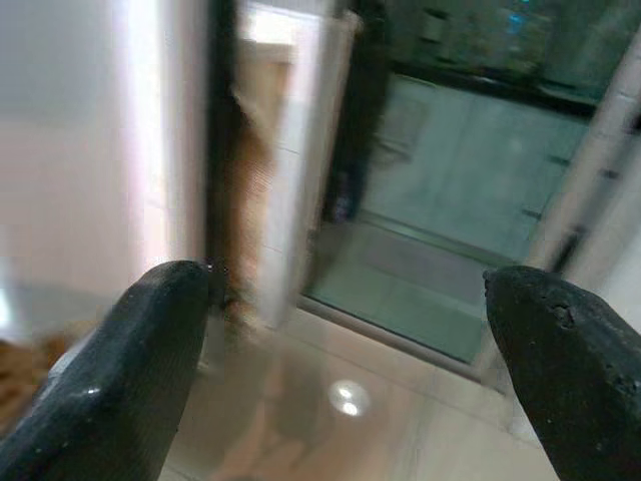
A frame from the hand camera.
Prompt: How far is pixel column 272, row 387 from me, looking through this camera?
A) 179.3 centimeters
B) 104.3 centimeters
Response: B)

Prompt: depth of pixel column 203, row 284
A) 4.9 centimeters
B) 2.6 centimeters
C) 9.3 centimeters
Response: C)

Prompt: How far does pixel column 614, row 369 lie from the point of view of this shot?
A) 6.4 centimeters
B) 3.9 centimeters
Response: A)

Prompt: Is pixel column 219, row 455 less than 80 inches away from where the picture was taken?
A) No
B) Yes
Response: B)

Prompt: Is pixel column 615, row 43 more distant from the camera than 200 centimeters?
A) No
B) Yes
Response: A)

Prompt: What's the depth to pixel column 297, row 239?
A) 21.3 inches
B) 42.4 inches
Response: B)

